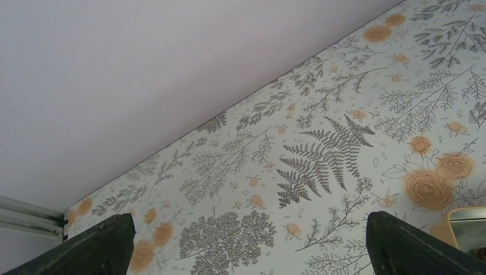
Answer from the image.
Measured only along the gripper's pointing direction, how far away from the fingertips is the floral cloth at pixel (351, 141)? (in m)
Around 0.221 meters to go.
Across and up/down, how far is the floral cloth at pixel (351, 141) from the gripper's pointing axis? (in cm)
Move 13.6 centimeters right and 7.1 centimeters down.
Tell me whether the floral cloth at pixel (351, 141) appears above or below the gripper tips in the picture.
The floral cloth at pixel (351, 141) appears above the gripper tips in the picture.
